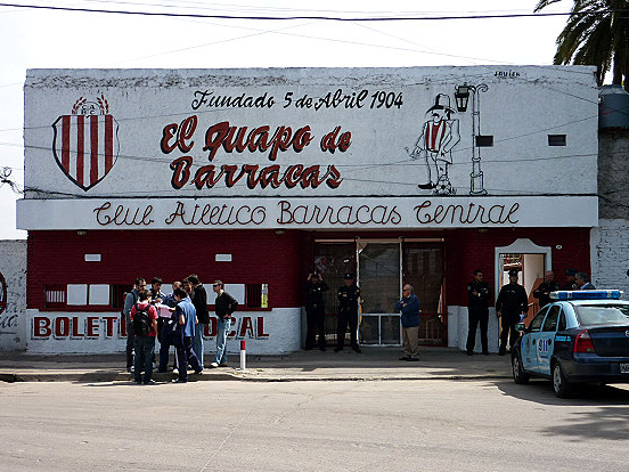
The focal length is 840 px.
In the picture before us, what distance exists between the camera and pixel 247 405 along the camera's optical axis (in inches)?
501

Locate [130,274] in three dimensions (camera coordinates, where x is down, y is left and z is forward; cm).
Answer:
(96, 465, 2123)

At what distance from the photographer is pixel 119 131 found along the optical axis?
2128 cm

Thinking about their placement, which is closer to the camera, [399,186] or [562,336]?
[562,336]

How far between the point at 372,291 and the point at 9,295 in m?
9.50

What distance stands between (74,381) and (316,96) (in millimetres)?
9143

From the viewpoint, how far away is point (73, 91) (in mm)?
21392

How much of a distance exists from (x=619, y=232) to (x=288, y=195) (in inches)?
326

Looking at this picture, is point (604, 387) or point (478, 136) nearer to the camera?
point (604, 387)

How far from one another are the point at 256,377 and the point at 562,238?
29.5 ft

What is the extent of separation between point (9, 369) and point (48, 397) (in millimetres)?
4586

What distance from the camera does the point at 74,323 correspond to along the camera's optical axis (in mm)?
21204

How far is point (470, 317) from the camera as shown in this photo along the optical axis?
20354 mm

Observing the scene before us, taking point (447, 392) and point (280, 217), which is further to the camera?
point (280, 217)

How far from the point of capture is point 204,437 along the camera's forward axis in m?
9.80

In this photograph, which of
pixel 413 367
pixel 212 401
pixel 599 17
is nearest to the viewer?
pixel 212 401

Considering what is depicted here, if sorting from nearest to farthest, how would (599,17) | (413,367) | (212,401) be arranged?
1. (212,401)
2. (413,367)
3. (599,17)

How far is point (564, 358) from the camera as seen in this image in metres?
12.9

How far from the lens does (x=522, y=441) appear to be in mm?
9308

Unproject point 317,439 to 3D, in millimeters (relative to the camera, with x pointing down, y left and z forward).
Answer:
(2327, -33, 9611)

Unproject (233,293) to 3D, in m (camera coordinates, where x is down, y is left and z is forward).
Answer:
(1.44, 2.04, 21.07)

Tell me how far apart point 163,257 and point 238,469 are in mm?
13668

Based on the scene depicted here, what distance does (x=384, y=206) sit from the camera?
67.8ft
